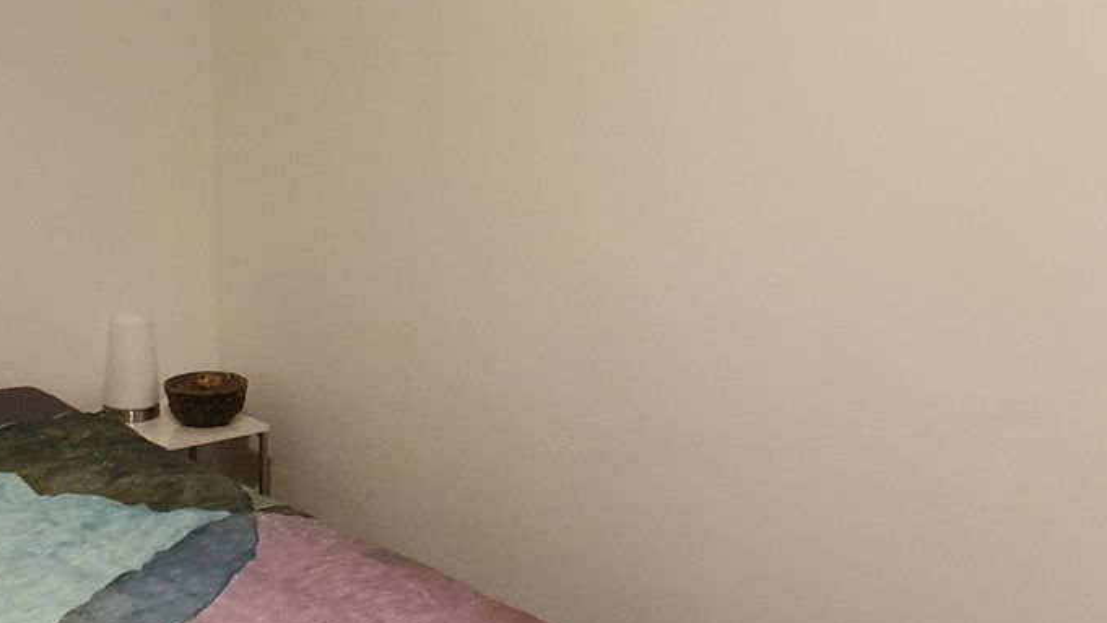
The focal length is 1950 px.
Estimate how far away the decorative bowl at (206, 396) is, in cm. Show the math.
Endpoints: (165, 399), (247, 399)
Actual span ≈ 17.3 cm
Span in pixels = 247 − 165 = 82 px
Depth = focal length × actual span ÷ span in pixels = 1950 × 17.3 ÷ 82 = 411.4 cm
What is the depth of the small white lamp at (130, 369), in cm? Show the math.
Endpoints: (131, 314), (131, 424)
Actual span ≈ 23.4 cm
Span in pixels = 424 − 314 = 110 px
Depth = focal length × actual span ÷ span in pixels = 1950 × 23.4 ÷ 110 = 414.8 cm
